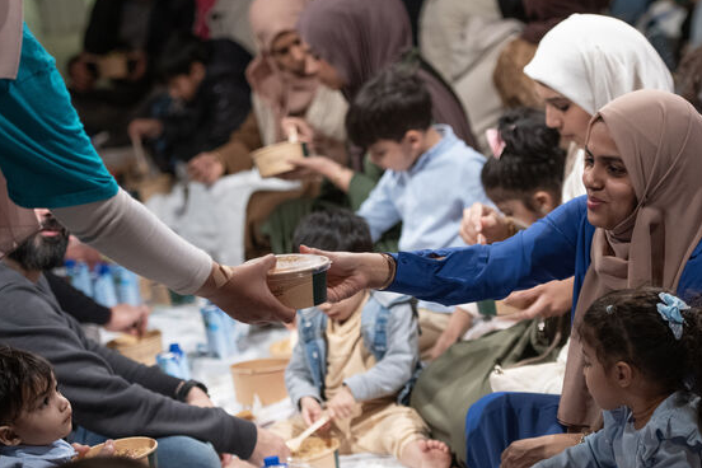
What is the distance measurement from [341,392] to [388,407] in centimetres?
21

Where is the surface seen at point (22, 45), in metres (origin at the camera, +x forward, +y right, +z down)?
(1.85, -0.53, -0.30)

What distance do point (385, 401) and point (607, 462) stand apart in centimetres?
137

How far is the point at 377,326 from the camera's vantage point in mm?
3759

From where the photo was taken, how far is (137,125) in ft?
22.4

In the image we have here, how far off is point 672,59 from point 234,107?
8.59 ft

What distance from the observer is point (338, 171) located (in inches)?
208

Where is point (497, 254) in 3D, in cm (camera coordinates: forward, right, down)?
(277, 35, 5)

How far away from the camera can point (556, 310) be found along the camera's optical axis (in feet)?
10.5

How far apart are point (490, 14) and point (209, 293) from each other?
4081 mm

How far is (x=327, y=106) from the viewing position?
5.58m

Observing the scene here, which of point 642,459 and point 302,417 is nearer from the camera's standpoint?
point 642,459

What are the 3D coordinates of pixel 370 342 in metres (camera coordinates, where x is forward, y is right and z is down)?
(3.78, 0.06, 0.36)

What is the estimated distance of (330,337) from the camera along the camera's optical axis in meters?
3.88

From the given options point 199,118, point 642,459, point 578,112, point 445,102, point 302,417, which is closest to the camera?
point 642,459

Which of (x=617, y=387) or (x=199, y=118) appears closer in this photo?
(x=617, y=387)

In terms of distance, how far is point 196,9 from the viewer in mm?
7949

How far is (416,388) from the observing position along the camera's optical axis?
12.1 feet

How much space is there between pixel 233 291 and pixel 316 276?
198 mm

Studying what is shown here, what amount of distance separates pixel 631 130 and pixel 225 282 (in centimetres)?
90

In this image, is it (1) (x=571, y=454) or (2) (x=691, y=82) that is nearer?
(1) (x=571, y=454)

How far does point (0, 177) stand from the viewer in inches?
82.9

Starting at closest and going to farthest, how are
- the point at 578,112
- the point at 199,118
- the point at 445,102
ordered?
1. the point at 578,112
2. the point at 445,102
3. the point at 199,118
